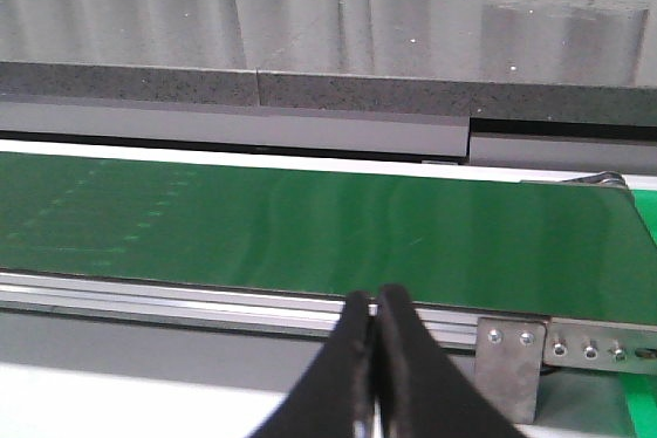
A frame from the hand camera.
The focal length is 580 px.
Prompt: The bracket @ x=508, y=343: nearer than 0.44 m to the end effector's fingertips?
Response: Yes.

